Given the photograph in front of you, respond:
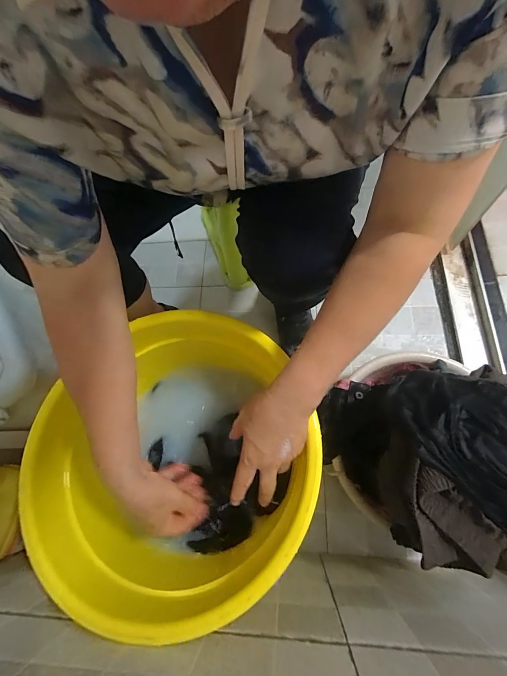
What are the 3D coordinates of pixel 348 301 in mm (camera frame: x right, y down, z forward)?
(93, -36, 300)

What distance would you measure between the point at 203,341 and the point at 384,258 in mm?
300

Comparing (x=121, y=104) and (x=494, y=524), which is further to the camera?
(x=494, y=524)

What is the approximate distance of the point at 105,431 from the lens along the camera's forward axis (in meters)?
0.315

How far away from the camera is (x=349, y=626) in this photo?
1.179ft

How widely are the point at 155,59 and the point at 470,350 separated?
29.30 inches

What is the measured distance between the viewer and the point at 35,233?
0.239 metres

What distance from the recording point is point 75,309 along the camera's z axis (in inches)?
11.68

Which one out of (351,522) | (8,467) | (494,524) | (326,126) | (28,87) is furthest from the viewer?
(351,522)

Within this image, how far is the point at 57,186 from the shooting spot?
227 millimetres

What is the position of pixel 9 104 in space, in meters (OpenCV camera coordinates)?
(-0.136, -0.130, 0.170)

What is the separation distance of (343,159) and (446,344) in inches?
23.46

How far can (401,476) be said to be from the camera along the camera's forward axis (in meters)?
0.391

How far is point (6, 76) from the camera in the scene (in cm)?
16.0

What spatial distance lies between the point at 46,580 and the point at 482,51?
586 mm

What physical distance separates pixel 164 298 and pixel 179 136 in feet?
2.014

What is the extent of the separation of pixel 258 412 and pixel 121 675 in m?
0.260

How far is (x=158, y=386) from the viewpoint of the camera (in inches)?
22.41

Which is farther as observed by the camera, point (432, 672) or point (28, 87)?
point (432, 672)

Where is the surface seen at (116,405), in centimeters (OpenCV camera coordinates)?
(-14.7, 7.3, 32.7)

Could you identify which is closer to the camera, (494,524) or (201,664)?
(201,664)

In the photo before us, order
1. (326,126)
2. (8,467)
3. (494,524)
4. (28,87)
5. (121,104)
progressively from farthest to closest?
(8,467) → (494,524) → (326,126) → (121,104) → (28,87)

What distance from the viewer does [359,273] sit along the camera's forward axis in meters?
0.295
